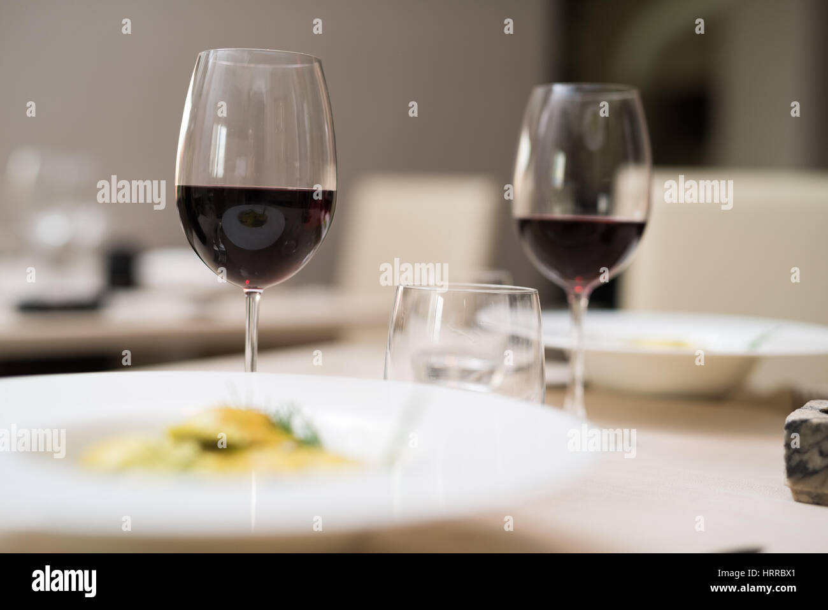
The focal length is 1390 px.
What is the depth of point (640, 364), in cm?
96.2
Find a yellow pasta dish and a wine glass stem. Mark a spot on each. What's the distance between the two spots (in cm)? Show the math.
Yellow pasta dish: pixel (221, 447), depth ~ 63.7 cm
Wine glass stem: pixel (577, 355), depth ~ 91.4 cm
Gap across the image ~ 19.8 cm
Depth gap = 91.4 - 63.7 = 27.7 cm
Straight-line distance = sqrt(gap across the image**2 + depth gap**2) = sqrt(19.8**2 + 27.7**2) = 34.0 cm
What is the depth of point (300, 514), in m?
0.55
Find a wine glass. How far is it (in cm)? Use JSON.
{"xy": [581, 192], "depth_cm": 91.0}
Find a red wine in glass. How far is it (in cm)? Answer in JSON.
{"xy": [255, 229], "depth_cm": 78.5}
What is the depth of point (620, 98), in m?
0.92
